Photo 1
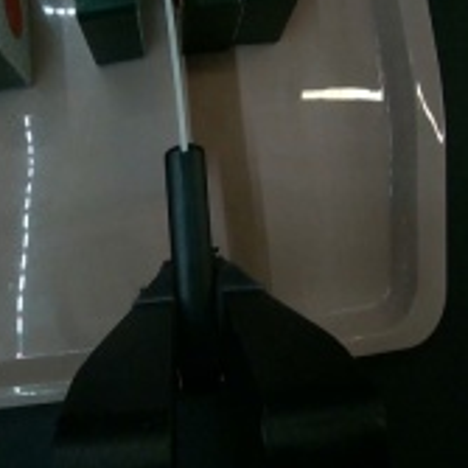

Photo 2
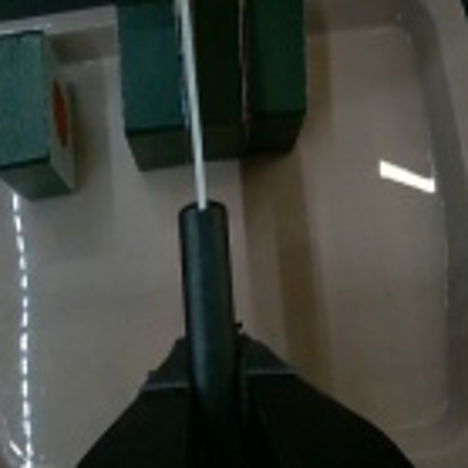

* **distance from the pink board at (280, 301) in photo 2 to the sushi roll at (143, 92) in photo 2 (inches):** 3.0
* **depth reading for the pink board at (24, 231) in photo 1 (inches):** 6.6
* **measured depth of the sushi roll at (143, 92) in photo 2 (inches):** 6.8
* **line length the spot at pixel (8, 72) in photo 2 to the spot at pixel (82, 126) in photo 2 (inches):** 1.5
